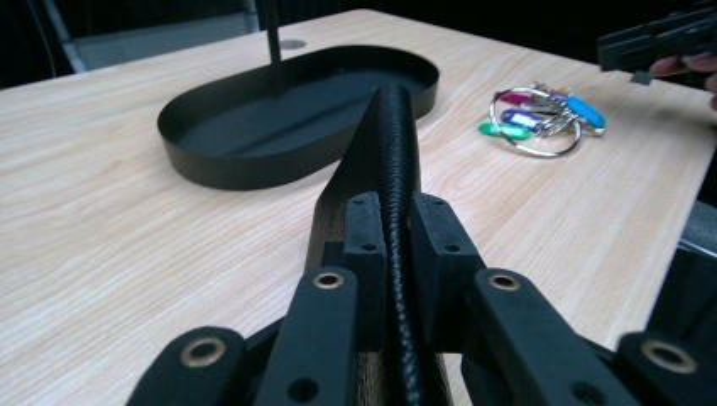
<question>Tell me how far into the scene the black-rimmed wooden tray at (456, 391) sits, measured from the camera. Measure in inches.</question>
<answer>Black-rimmed wooden tray not found.</answer>
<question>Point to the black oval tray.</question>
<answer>(235, 170)</answer>
